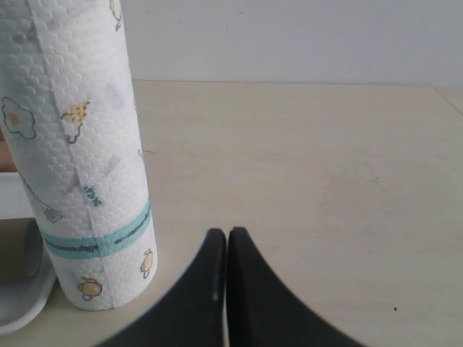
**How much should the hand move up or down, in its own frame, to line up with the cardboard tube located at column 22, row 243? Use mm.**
94 down

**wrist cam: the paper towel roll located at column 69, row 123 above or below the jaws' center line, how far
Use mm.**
20 up

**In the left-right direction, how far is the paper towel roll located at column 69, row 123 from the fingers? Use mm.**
88 to the left

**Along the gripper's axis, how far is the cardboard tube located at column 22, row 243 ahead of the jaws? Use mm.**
149

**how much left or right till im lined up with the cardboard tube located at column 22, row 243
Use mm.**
166 to the left

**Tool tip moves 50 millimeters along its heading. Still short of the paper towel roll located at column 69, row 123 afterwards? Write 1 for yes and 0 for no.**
1

